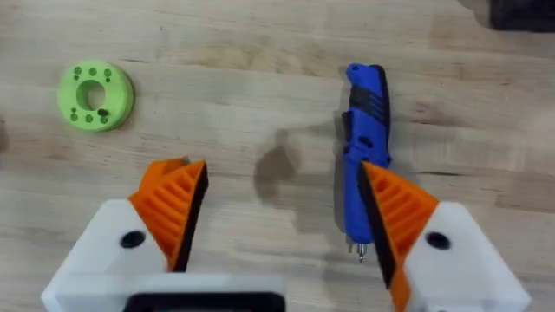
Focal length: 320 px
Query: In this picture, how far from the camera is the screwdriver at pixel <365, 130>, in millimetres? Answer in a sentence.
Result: The camera is separated from the screwdriver at pixel <365, 130> by 356 millimetres.
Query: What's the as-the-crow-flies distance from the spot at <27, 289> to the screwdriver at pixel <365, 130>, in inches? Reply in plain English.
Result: Straight-line distance, the spot at <27, 289> to the screwdriver at pixel <365, 130>: 19.0 inches.
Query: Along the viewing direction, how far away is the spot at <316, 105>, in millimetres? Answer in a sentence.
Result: Looking through the camera, the spot at <316, 105> is about 396 millimetres away.
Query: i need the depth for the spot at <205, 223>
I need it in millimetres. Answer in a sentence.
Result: Along the camera's viewing axis, the spot at <205, 223> is 406 millimetres out.
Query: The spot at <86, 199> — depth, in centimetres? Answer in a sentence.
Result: The spot at <86, 199> is at a depth of 41.3 centimetres.
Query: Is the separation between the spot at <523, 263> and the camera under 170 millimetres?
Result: no
